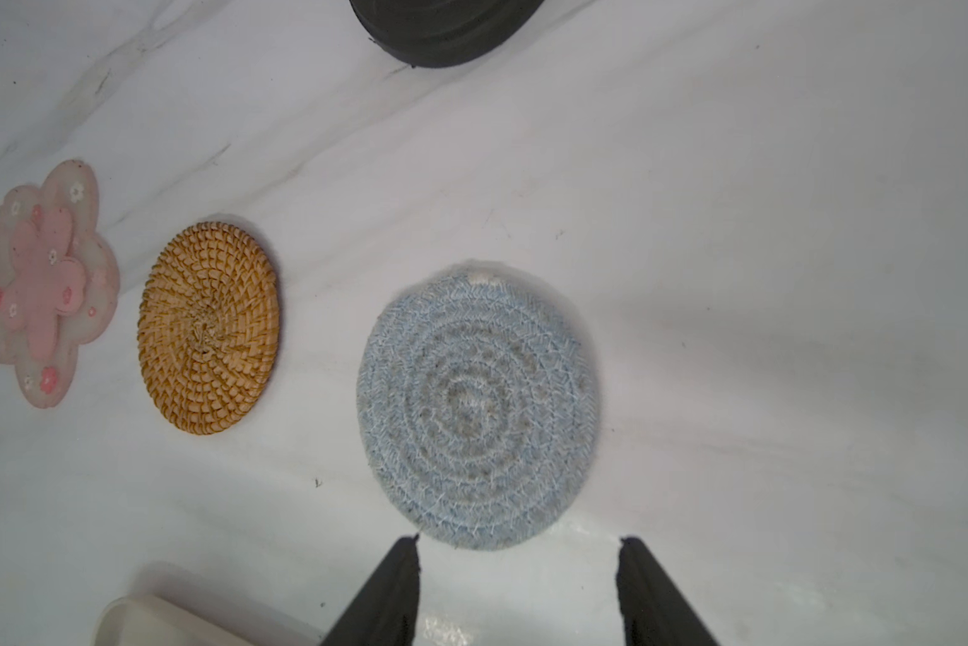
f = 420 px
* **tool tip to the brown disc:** 0.22 m
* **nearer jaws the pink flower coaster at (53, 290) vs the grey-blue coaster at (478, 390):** The grey-blue coaster
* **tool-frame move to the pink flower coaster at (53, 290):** Left by 0.31 m; down by 0.02 m; forward by 0.20 m
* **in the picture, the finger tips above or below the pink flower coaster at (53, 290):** Below
